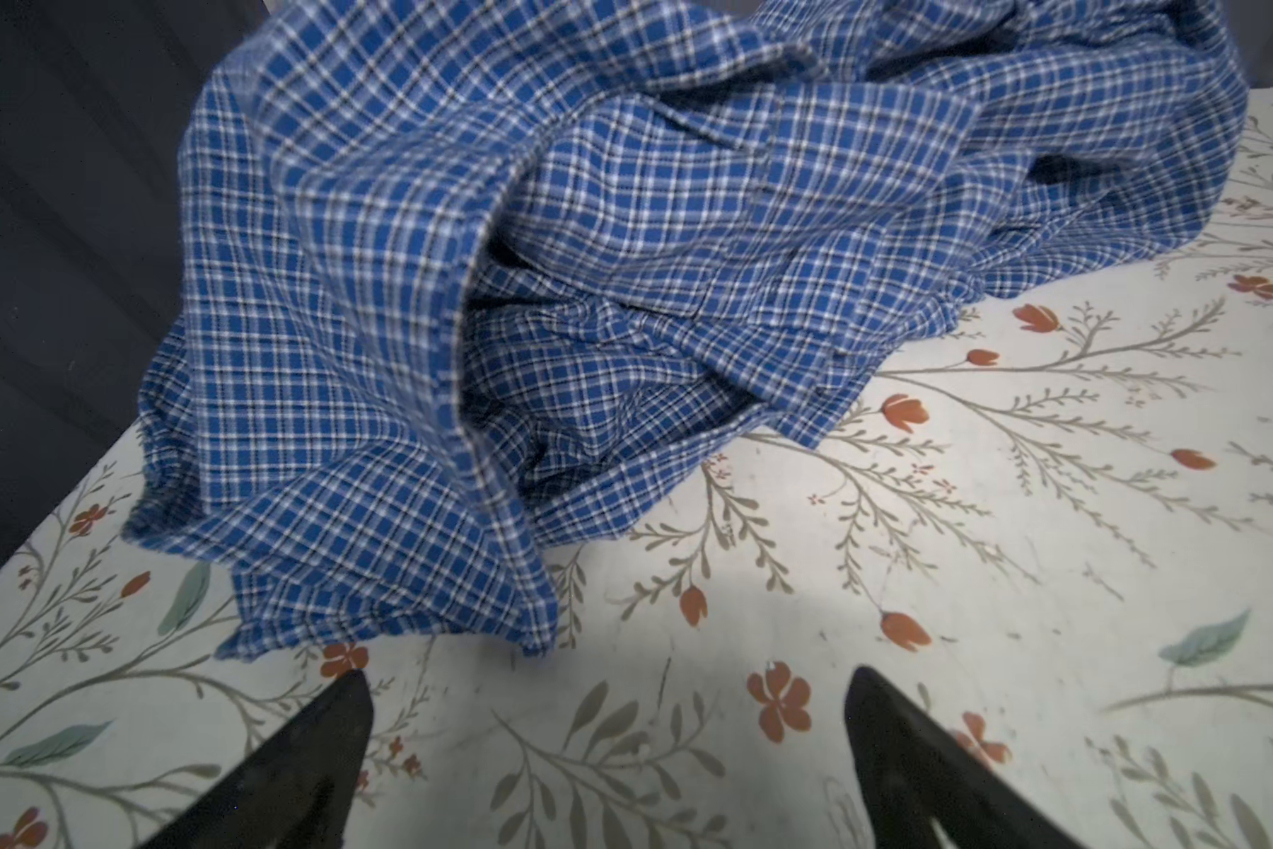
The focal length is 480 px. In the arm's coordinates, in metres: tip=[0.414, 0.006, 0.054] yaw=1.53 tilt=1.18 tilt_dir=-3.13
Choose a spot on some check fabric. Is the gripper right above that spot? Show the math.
Check fabric: at (566, 237)
Spot straight below the gripper: (622, 738)
Gap right in the picture ~ -0.001 m
Gap up in the picture ~ 0.080 m
Picture right, in the arm's axes = (cos(yaw), sin(yaw)) = (cos(1.53), sin(1.53)) = (0.041, 0.999)
Picture up, in the arm's axes = (-sin(yaw), cos(yaw)) = (-0.999, 0.041)
Move = gap right * picture right + gap up * picture up = -0.001 * (0.041, 0.999) + 0.080 * (-0.999, 0.041) = (-0.080, 0.002) m
New position = tip + move = (0.414, 0.006) + (-0.080, 0.002) = (0.334, 0.008) m
Distance to move = sqrt((-0.080)**2 + 0.002**2) = 0.080 m
Lined up (within 0.02 m)? 0.080 >= 0.02, so no
